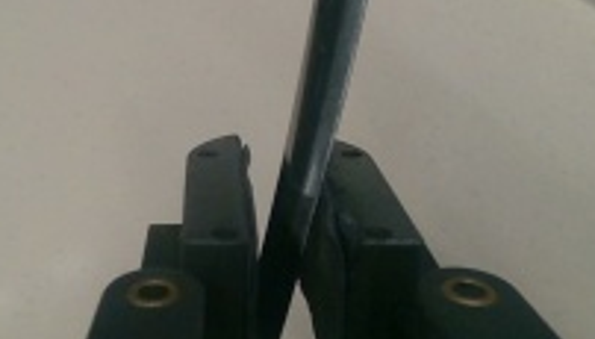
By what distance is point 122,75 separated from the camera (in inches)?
6.81

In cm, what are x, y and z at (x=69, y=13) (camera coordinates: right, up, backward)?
(-7.0, 4.8, -18.7)

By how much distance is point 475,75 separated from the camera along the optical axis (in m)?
0.164

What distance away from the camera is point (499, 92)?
6.32 inches

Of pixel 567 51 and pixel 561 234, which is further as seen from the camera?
pixel 567 51

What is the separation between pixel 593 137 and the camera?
15.3 cm

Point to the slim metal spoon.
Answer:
(325, 75)

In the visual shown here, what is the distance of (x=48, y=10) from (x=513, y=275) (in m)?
0.148

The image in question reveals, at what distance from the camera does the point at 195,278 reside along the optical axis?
2.85 inches

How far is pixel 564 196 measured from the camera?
0.480ft

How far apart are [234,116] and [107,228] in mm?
42

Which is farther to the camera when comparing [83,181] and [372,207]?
[83,181]

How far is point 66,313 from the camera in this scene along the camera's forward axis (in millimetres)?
140

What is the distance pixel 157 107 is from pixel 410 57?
6.7 centimetres

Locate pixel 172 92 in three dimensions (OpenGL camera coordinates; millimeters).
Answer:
(-34, 21, -168)

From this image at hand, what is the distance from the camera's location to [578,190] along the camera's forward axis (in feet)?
0.482

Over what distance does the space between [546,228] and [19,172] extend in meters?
0.126

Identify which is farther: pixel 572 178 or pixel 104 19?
pixel 104 19
